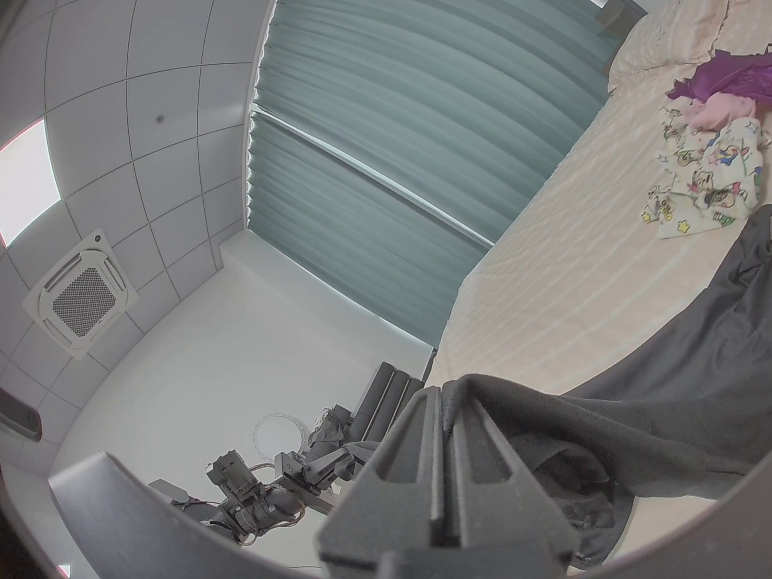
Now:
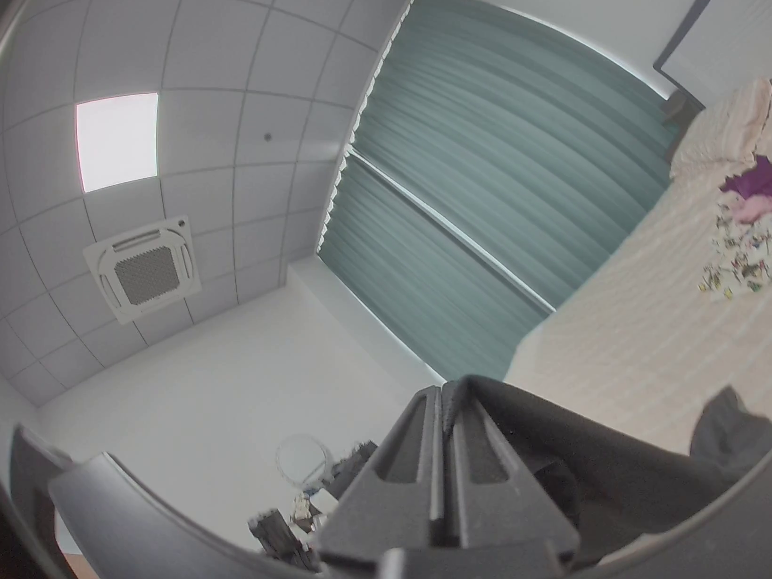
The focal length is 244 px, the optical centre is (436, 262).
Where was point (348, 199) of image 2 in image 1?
[264, 162]
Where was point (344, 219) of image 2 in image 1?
[263, 184]
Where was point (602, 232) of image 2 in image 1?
[536, 156]
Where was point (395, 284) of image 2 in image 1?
[330, 242]
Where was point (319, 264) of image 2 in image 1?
[252, 237]
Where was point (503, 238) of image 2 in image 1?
[430, 176]
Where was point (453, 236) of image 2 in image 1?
[377, 181]
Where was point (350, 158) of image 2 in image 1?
[256, 117]
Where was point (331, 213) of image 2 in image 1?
[251, 180]
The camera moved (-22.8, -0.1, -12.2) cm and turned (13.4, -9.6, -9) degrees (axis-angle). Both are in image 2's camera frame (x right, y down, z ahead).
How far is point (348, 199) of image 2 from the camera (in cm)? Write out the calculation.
Same point in image 1: (264, 162)
Lens distortion: too large to triangulate
Estimated depth ≈ 266.1 cm
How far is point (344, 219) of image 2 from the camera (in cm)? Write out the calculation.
Same point in image 1: (263, 184)
Lens distortion: too large to triangulate
Estimated depth ≈ 279.1 cm
